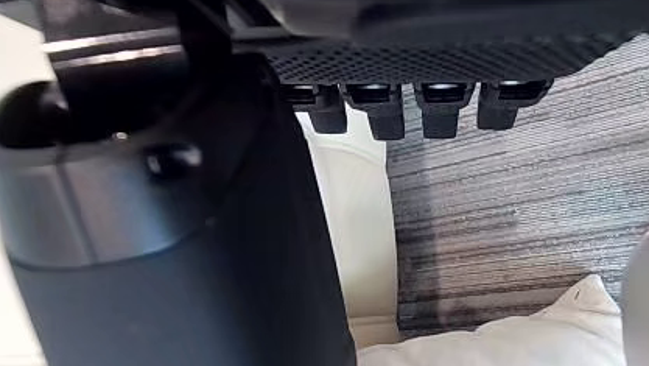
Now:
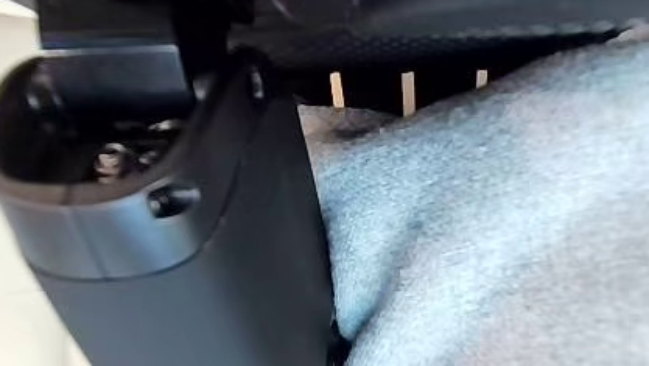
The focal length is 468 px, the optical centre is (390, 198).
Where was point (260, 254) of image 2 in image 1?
on the gripper
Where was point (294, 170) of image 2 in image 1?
on the gripper
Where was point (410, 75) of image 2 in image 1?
on the gripper
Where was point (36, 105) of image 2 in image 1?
on the gripper
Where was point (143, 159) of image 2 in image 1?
on the gripper
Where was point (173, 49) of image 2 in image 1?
on the gripper
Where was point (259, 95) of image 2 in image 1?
on the gripper
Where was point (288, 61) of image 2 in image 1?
on the gripper
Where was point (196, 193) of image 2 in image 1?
on the gripper
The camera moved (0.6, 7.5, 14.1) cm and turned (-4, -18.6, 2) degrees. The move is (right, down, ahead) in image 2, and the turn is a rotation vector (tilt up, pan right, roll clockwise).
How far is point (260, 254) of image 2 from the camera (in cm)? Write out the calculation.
In image 1: it moves with the camera, so can't triangulate
Depth by eye: about 6.1 cm
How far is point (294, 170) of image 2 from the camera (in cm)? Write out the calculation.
In image 1: it moves with the camera, so can't triangulate
Depth by eye: about 6.9 cm
